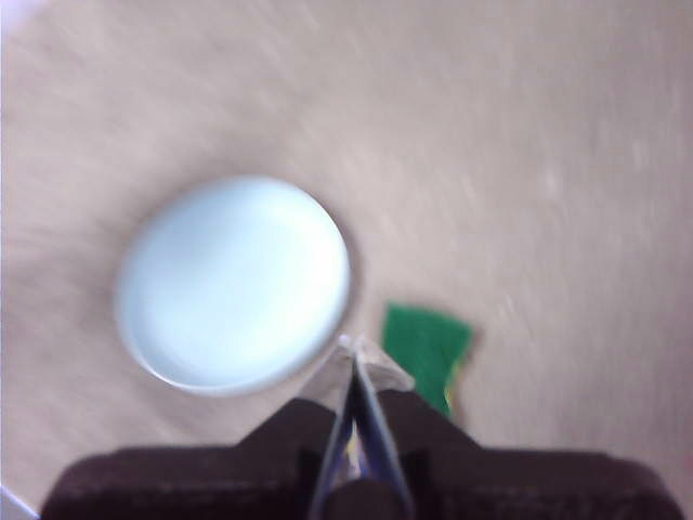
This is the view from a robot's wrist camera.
[request] Estimate the distance between the camera and the plate @ (233, 282). Reply in plain English.
[reply] The plate @ (233, 282) appears at a camera distance of 44.4 centimetres.
[request] Estimate the distance between the camera and the spot at pixel (574, 166). Reply in plain English.
[reply] The spot at pixel (574, 166) appears at a camera distance of 46.3 centimetres.
[request] Estimate the distance between the camera and the spot at pixel (657, 353). Reply in plain English.
[reply] The spot at pixel (657, 353) appears at a camera distance of 36.7 centimetres.
[request] Estimate the distance between the camera and the spot at pixel (319, 195). Reply in plain English.
[reply] The spot at pixel (319, 195) appears at a camera distance of 48.7 centimetres.
[request] Estimate the distance between the camera and the spot at pixel (442, 196). Reply in plain English.
[reply] The spot at pixel (442, 196) appears at a camera distance of 46.7 centimetres.
[request] Estimate the distance between the camera and the cloth @ (425, 345). Reply in plain English.
[reply] The cloth @ (425, 345) appears at a camera distance of 35.7 centimetres.
[request] Estimate how far from the lens the spot at pixel (506, 131) is. Reply in plain English.
[reply] The spot at pixel (506, 131) is at a depth of 49.6 centimetres.
